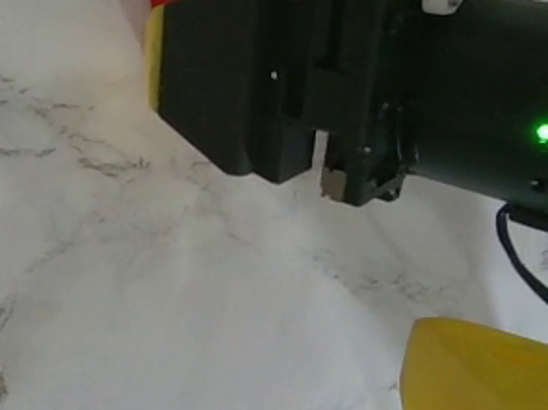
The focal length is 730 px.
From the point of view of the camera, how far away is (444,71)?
198 millimetres

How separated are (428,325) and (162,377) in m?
0.187

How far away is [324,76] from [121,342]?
0.121 metres

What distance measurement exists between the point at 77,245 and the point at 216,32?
0.088 m

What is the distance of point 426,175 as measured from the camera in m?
0.218

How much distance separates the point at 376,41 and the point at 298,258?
14.9cm

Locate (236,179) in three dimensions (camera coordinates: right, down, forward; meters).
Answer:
(-0.015, -0.011, 0.294)

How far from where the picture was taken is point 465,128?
0.198m

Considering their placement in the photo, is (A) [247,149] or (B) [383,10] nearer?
(B) [383,10]

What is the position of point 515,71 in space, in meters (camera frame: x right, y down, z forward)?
(0.059, -0.034, 0.190)

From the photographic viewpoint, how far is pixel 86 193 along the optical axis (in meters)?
0.245

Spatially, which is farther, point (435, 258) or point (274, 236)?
point (435, 258)

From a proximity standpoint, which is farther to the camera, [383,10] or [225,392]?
[225,392]

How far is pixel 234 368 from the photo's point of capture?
28.9cm

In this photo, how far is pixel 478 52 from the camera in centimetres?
19.4

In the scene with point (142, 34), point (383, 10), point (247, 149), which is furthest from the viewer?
point (142, 34)

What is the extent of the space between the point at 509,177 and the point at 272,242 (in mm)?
126

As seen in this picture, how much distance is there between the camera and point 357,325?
0.341 m

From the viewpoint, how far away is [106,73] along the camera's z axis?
0.828ft

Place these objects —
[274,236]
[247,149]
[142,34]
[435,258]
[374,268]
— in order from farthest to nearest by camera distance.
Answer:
[435,258], [374,268], [274,236], [142,34], [247,149]

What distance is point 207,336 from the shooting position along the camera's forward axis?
0.919 ft

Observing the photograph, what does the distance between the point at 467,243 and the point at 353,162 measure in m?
0.229

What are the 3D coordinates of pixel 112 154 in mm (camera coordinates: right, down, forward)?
(-57, -18, 253)
